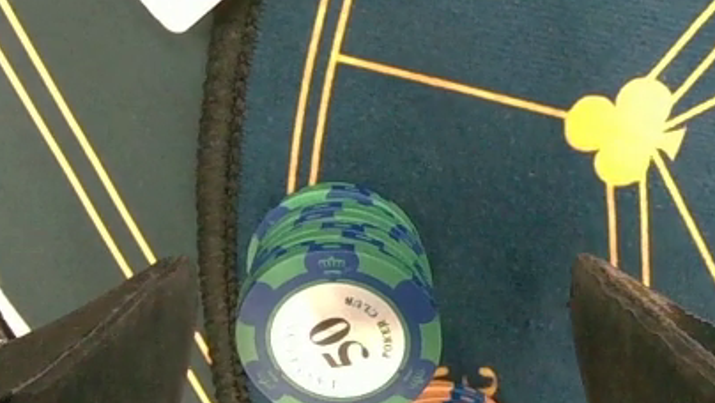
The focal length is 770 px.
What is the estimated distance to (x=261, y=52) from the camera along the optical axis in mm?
163

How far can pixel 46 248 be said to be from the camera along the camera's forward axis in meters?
0.19

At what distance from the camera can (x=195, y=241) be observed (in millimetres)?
186

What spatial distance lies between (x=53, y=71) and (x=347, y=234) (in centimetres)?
7.9

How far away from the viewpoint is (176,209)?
0.18m

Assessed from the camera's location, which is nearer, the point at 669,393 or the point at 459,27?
the point at 669,393

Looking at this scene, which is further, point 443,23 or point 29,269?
point 29,269

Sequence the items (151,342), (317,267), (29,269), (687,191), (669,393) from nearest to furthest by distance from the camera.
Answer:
(669,393) → (151,342) → (317,267) → (687,191) → (29,269)

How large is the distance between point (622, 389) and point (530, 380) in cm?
7.4

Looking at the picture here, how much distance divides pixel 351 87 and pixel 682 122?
0.07 m

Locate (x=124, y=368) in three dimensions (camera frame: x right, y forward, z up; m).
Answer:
(-0.032, 0.108, -0.023)

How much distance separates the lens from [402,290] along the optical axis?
5.70 inches

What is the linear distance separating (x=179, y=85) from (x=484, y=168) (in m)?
0.07

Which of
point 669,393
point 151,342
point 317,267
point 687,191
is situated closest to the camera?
point 669,393

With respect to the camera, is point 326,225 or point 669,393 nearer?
point 669,393

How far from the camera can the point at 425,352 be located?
150mm

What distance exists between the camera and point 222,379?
198mm

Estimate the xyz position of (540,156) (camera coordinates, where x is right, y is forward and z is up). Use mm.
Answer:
(40, 167, 10)

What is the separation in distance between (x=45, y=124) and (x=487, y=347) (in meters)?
0.12

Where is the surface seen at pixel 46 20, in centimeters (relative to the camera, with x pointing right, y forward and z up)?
(-6.8, 16.9, 4.0)

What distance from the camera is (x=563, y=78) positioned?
0.523ft

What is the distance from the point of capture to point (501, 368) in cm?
18.8

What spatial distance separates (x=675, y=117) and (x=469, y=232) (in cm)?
5.1
